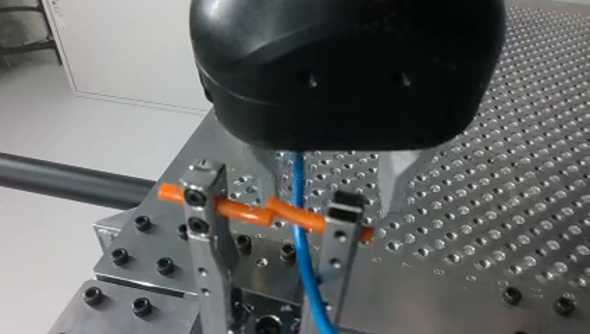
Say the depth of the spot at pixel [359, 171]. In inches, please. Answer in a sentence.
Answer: From where the picture was taken, the spot at pixel [359, 171] is about 13.8 in away.
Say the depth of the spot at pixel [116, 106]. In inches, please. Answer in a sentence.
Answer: From where the picture was taken, the spot at pixel [116, 106] is about 65.2 in away.
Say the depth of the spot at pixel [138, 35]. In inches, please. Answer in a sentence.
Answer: From where the picture was taken, the spot at pixel [138, 35] is about 58.0 in away.
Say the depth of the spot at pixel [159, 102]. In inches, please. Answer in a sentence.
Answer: From where the picture was taken, the spot at pixel [159, 102] is about 64.9 in away.
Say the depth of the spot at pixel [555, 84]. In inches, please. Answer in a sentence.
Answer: From where the picture was taken, the spot at pixel [555, 84] is about 19.5 in away.
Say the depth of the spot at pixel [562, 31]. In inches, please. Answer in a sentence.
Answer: From where the picture was taken, the spot at pixel [562, 31] is about 24.8 in away.
